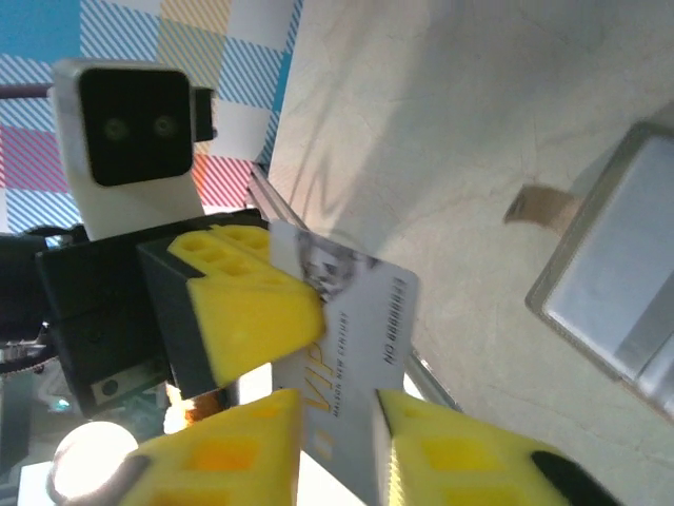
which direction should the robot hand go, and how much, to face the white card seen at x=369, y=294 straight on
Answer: 0.8 centimetres right, then 1.6 centimetres up.
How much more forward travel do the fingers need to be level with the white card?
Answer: 2.4 centimetres.
